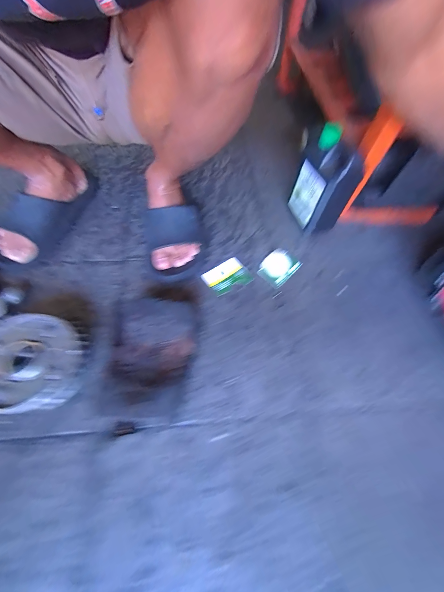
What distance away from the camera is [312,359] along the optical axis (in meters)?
0.43

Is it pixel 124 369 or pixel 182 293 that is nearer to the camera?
pixel 124 369

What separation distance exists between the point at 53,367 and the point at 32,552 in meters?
0.20

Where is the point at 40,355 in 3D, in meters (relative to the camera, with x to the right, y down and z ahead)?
(-0.243, 0.080, 0.341)

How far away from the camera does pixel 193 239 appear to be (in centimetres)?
50.0

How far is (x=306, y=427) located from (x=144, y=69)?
476 mm

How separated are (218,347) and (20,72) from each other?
17.40 inches

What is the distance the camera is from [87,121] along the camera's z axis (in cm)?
40.8

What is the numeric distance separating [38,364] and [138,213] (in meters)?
0.37

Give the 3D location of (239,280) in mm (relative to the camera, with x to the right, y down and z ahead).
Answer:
(35, -31, 496)

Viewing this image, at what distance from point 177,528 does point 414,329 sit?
1.501ft

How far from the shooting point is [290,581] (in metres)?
0.29

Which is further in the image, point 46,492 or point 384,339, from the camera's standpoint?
point 384,339

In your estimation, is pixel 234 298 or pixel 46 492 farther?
pixel 234 298

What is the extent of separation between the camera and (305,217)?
1.801ft

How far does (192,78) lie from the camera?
8.45 inches

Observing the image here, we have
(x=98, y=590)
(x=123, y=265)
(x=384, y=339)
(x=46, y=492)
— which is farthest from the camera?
(x=123, y=265)

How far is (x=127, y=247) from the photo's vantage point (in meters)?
0.52

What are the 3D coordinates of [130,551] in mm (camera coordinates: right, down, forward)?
(-107, 296, 296)

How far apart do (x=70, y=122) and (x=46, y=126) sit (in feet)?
0.12

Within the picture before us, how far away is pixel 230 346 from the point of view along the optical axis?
1.403 feet

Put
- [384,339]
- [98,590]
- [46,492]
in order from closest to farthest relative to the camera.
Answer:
[98,590] → [46,492] → [384,339]

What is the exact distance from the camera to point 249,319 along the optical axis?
0.46m
